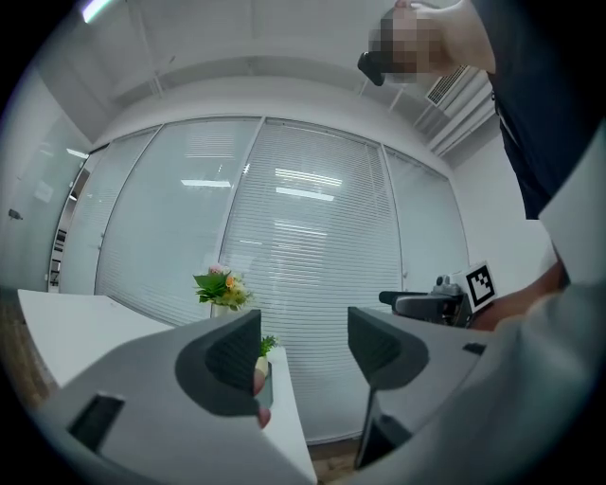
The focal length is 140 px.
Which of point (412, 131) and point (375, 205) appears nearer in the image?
point (375, 205)

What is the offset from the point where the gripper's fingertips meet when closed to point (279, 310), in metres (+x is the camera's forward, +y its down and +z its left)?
(0.530, 0.266, 0.120)

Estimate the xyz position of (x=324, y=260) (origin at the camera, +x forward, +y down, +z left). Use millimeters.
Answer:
(726, 89, -110)

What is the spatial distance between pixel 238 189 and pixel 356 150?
37.21 inches

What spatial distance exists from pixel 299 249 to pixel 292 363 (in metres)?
0.581

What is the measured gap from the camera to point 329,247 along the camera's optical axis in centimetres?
74.7

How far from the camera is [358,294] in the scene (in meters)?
0.707

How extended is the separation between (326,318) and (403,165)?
1.399 metres

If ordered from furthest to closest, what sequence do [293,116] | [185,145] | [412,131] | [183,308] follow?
[412,131], [293,116], [185,145], [183,308]

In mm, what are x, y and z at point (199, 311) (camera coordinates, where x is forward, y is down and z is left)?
(571, 333, 512)

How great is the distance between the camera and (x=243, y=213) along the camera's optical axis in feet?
2.369

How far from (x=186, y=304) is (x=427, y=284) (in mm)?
1454

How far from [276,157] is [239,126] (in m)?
0.485

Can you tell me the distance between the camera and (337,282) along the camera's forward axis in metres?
0.708

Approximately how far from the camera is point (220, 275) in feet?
1.565

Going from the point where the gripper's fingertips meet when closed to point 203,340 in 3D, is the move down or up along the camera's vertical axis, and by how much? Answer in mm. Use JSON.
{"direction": "up", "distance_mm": 19}

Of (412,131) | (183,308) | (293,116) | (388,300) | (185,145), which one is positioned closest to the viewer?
(388,300)

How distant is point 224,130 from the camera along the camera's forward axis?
0.845 m

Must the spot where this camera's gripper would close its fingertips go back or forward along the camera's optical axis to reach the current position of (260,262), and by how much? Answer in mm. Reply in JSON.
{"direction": "forward", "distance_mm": 570}

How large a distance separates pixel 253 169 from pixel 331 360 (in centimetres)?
117.6

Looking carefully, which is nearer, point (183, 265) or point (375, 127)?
point (183, 265)

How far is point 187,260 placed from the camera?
613 millimetres

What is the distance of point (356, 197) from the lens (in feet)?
2.805

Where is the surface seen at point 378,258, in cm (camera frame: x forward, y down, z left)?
(77.5, 8.4, -44.1)

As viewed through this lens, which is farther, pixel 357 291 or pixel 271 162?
pixel 271 162

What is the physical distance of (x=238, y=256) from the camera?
2.194ft

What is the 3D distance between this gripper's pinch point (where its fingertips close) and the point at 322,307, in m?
0.623
